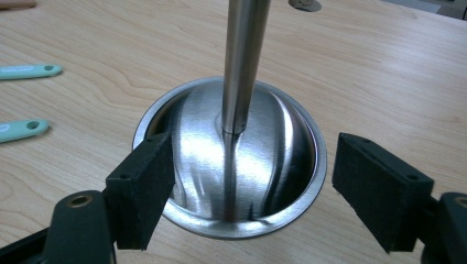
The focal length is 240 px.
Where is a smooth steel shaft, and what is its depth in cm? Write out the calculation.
Location: (242, 83)
Edge pixels: (225, 64), (257, 67)
Span in pixels = √((257 - 225)² + (67 - 64)²) = 32 px
Actual span ≈ 1.7 cm
Distance from the camera = focal length · actual span / span in pixels = 240 · 1.7 / 32 = 12.8 cm
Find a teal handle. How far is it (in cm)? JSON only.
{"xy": [17, 130], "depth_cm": 17.0}
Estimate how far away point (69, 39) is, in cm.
25.4
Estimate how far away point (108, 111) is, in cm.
19.6
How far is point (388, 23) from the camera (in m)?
0.328
